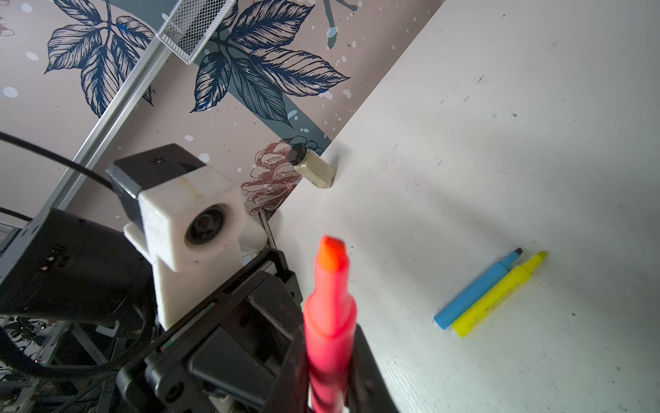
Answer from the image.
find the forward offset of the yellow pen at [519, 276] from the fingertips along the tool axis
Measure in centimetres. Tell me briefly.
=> Something like 11.8 cm.
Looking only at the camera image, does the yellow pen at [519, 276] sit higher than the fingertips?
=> Yes.
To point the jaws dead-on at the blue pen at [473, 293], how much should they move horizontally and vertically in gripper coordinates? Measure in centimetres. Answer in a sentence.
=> Go 16.2 cm right and 11.2 cm down.
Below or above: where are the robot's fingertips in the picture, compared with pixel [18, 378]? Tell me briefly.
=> In the picture, the robot's fingertips are above pixel [18, 378].
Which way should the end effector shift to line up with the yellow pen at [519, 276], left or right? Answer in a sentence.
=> I'm going with right.
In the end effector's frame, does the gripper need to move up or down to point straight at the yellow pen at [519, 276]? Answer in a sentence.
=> Move down.
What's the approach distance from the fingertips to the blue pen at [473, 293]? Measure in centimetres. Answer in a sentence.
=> I'd say 12.4 cm.
